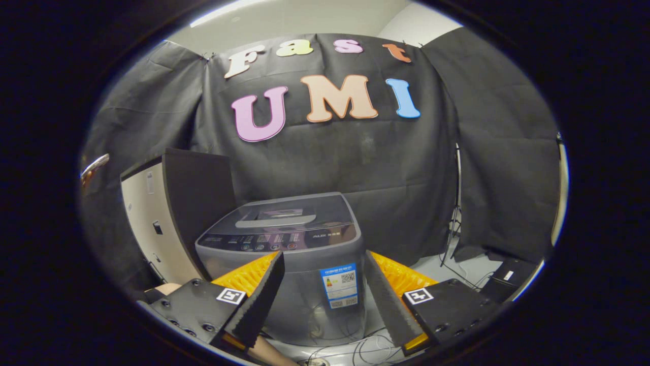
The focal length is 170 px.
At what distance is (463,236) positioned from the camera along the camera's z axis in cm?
78.9

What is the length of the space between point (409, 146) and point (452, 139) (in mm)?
334

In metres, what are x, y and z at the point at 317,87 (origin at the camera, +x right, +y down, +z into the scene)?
(-0.057, -0.541, 0.629)

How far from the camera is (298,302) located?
0.245m

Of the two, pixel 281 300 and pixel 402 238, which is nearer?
pixel 281 300

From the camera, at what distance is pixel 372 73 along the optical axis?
0.643 m

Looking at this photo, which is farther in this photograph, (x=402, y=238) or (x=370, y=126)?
(x=402, y=238)

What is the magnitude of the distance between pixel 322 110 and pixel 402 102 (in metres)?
0.419

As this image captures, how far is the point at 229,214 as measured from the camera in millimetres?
439

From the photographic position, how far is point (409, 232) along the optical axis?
79.5 cm

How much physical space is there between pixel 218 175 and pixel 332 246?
43.2 cm

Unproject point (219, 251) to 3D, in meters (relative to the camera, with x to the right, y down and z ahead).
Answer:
(-0.197, 0.127, 0.230)

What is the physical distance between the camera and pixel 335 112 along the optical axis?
0.662 m

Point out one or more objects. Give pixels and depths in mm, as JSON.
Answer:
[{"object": "washing machine", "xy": [284, 239], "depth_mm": 277}]

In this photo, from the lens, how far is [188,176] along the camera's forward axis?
11.20 inches

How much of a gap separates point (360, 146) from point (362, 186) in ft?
0.678

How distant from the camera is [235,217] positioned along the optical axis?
0.416 m
